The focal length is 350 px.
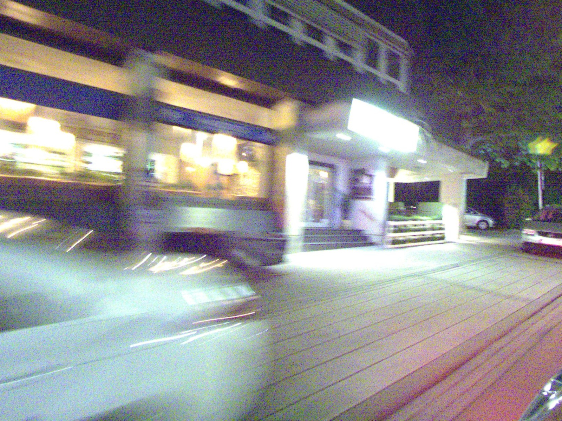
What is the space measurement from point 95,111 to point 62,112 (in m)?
0.74

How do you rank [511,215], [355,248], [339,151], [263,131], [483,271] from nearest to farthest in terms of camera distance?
[483,271], [263,131], [355,248], [339,151], [511,215]

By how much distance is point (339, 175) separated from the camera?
1205cm

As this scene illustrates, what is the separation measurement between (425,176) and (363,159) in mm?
6699

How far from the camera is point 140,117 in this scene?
21.5 feet

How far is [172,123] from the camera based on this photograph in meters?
7.79

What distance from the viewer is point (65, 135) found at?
13008 millimetres

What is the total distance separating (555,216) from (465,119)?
15.6 feet

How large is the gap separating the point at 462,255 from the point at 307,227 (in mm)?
4395

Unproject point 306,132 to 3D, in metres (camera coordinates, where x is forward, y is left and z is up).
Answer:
(8.95, -0.65, 1.95)

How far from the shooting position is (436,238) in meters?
12.4

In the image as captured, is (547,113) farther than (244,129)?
Yes

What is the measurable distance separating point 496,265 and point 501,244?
207 inches

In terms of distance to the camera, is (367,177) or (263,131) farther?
(367,177)

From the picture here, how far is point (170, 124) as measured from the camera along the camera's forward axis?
799 cm

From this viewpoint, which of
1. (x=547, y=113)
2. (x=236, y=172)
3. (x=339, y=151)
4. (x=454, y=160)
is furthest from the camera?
(x=236, y=172)

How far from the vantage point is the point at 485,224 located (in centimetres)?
2166

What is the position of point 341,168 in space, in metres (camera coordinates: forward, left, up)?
(12.07, -2.11, 1.42)

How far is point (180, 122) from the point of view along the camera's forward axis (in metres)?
7.66

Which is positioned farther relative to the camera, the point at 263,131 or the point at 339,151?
the point at 339,151

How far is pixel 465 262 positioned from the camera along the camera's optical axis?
28.7ft

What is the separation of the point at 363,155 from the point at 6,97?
9.47m

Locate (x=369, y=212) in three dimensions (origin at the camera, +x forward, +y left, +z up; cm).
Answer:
(1147, -292, -7)
